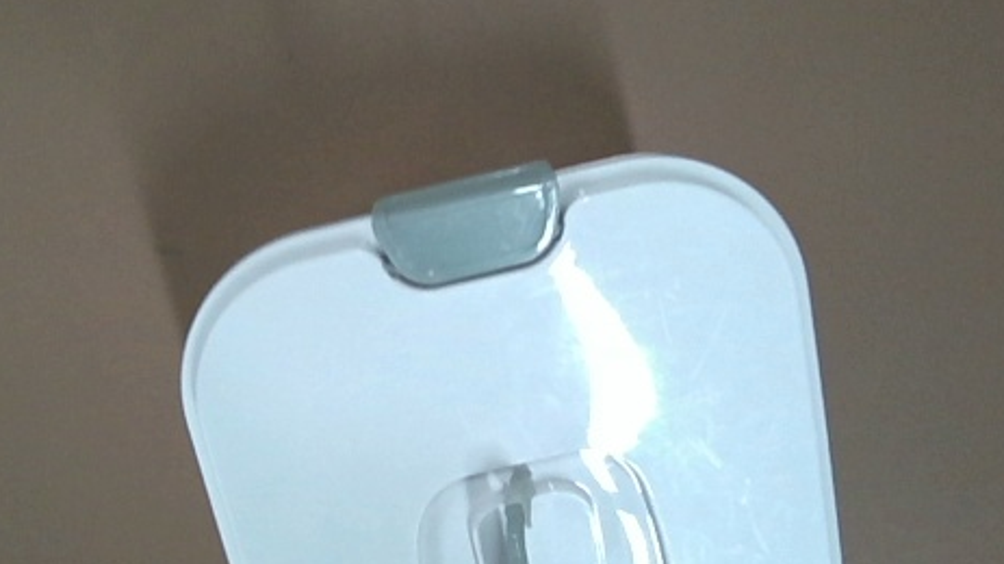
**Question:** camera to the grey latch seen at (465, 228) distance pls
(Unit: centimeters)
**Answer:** Approximately 29.2 centimeters

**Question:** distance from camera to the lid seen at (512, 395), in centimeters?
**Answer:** Approximately 31.2 centimeters

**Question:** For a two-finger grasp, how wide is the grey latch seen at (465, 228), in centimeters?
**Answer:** Approximately 3.3 centimeters

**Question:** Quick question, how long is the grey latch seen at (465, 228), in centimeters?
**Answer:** Approximately 6.3 centimeters

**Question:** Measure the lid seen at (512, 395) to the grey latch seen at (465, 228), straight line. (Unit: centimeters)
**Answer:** Approximately 6.6 centimeters

